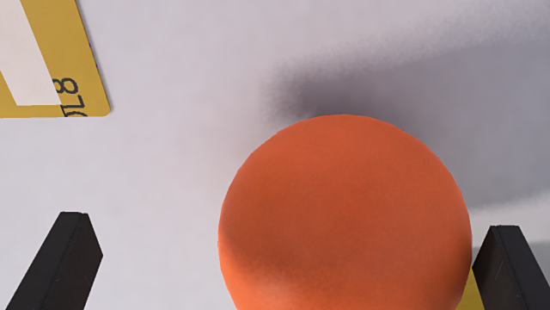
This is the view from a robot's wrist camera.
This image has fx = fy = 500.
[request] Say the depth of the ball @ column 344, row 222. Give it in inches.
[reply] 4.1 in.
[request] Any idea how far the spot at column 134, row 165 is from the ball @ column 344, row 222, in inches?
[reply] 3.5 in
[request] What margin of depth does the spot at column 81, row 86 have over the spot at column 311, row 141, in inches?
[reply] I'd say 1.2 in.
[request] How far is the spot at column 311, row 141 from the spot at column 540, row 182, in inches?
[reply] ~3.7 in
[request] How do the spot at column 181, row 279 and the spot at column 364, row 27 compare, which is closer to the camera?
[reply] That's the spot at column 364, row 27.
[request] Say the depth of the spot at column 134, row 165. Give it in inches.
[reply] Roughly 6.6 in.
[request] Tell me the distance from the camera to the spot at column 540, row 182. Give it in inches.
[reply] 6.5 in, roughly.
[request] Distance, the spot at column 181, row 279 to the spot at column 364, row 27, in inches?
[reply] Estimated: 5.2 in.
